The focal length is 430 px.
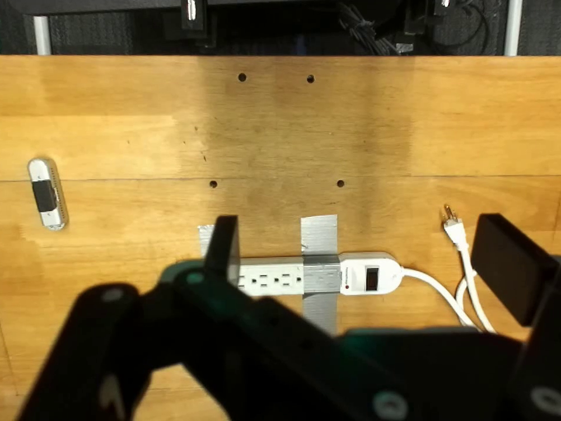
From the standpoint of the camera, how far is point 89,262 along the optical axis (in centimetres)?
57.1

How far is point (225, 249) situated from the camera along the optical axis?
0.13 meters

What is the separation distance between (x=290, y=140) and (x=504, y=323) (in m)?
0.40

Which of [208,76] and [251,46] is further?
[251,46]

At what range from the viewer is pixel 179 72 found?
1.658 ft

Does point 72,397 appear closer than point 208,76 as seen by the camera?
Yes

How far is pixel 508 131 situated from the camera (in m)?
0.52

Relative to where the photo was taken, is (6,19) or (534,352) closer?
(534,352)

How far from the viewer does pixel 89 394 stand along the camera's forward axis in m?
0.07

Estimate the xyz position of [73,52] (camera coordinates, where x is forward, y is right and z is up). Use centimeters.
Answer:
(133.7, -63.1, 48.2)

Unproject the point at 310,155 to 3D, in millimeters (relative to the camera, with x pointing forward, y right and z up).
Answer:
(531, 38, 69)

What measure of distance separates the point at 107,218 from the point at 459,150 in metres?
0.45

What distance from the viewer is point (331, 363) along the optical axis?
74 millimetres

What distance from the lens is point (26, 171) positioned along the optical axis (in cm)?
53.8

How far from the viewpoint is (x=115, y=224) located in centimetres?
55.6

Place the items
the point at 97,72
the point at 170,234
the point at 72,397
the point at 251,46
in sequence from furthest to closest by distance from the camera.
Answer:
the point at 251,46, the point at 170,234, the point at 97,72, the point at 72,397

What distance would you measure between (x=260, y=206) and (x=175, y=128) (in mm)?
140

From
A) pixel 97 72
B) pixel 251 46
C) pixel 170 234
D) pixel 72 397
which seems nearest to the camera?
pixel 72 397

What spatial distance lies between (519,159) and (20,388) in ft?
2.46

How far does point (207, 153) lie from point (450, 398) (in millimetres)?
481

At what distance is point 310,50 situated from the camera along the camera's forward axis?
1265mm

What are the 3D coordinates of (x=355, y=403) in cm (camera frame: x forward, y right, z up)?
(6.8, 1.2, -3.1)

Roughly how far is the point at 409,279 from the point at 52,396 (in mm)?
549
